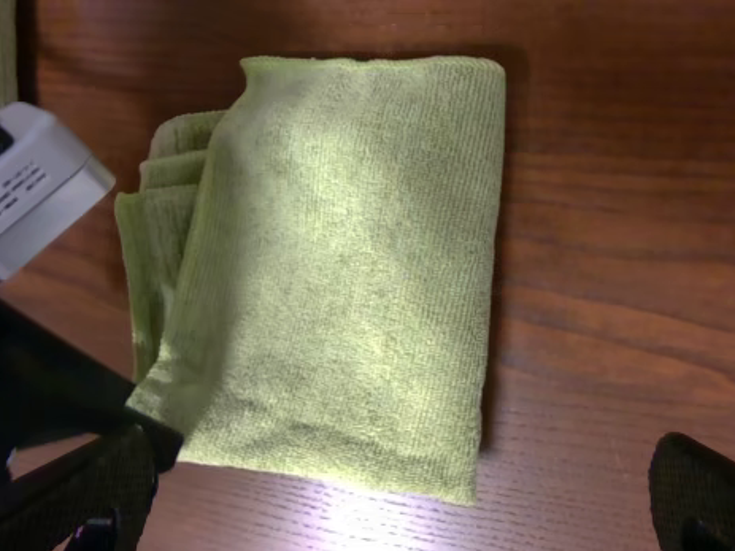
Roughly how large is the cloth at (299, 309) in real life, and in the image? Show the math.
Physical size ≈ 16.3 cm
Edges: (286, 473), (319, 61)
Size in pixels = √((319 - 286)² + (473 - 61)²) = 413 px
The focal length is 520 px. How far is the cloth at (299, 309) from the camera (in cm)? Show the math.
Depth = focal length · physical size / size in pixels = 520 · 16.3 / 413 = 20.5 cm
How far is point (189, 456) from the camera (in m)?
0.20
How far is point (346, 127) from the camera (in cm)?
19.3
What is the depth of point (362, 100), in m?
0.19
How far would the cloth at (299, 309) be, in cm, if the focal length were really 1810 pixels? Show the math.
Depth = focal length · physical size / size in pixels = 1810 · 16.3 / 413 = 71.4 cm
